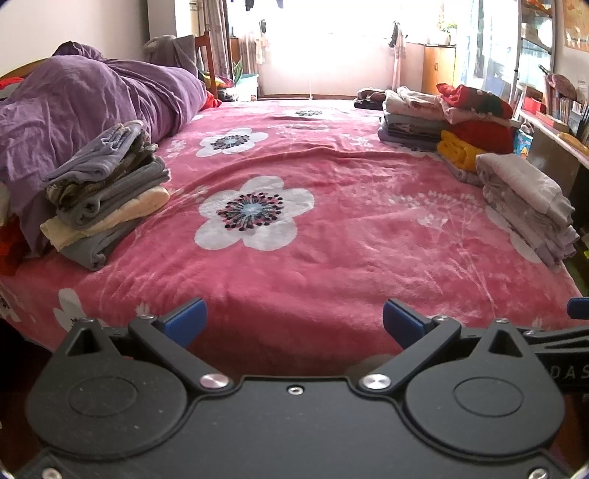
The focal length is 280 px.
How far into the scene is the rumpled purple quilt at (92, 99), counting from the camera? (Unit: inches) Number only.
18.6

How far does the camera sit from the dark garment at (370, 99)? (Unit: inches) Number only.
46.3

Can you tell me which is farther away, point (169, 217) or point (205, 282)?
point (169, 217)

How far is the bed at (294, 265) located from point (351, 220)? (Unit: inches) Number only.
5.7

